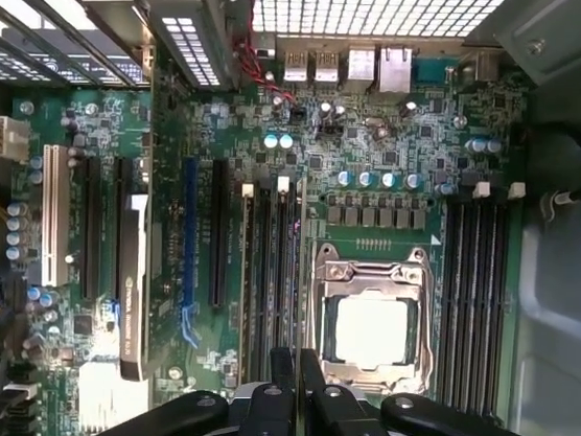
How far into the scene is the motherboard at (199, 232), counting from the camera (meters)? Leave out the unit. 0.259
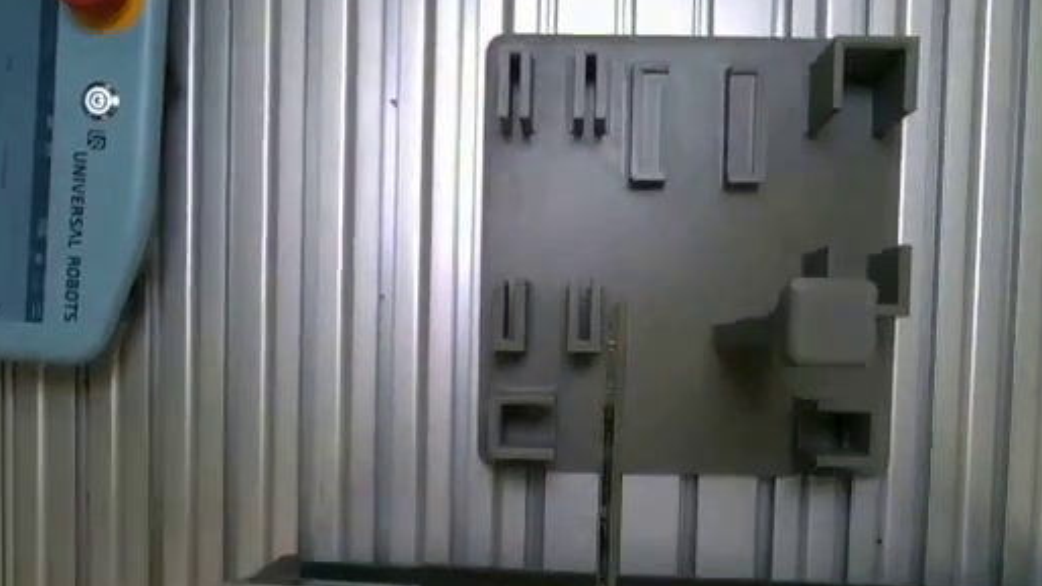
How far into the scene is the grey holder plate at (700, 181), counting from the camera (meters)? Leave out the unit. 0.397
